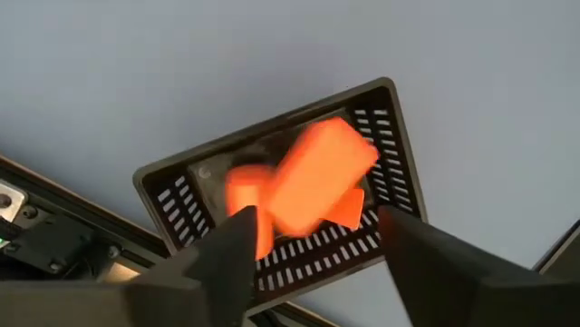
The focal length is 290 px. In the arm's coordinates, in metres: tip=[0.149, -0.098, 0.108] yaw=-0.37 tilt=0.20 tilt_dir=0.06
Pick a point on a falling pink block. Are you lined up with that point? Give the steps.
Falling pink block: pixel (316, 177)
Spot straight below the gripper: (293, 175)
Error right in the picture: about 0.012 m
Error up in the picture: about -0.002 m
Picture right, in the arm's axes = (cos(yaw), sin(yaw)) = (cos(-0.37), sin(-0.37)) = (0.932, -0.362)
Picture up, in the arm's axes = (-sin(yaw), cos(yaw)) = (0.362, 0.932)
Move = error right * picture right + error up * picture up = 0.012 * (0.932, -0.362) + (-0.002) * (0.362, 0.932) = (0.010, -0.006) m
Target = tip + move = (0.149, -0.098) + (0.010, -0.006) = (0.159, -0.104) m
Length of the move = sqrt(0.010^2 + (-0.006)^2) = 0.012 m
Lined up (within 0.02 m)? 0.012 < 0.02, so yes
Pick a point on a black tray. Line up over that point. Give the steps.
Black tray: pixel (398, 163)
Spot straight below the gripper: (293, 175)
Error right in the picture: about 0.072 m
Error up in the picture: about -0.002 m
Picture right, in the arm's axes = (cos(yaw), sin(yaw)) = (cos(-0.37), sin(-0.37)) = (0.932, -0.362)
Picture up, in the arm's axes = (-sin(yaw), cos(yaw)) = (0.362, 0.932)
Move = error right * picture right + error up * picture up = 0.072 * (0.932, -0.362) + (-0.002) * (0.362, 0.932) = (0.066, -0.028) m
Target = tip + move = (0.149, -0.098) + (0.066, -0.028) = (0.215, -0.126) m
Length of the move = sqrt(0.066^2 + (-0.028)^2) = 0.072 m
Lined up already (within 0.02 m)? 0.072 >= 0.02, so no
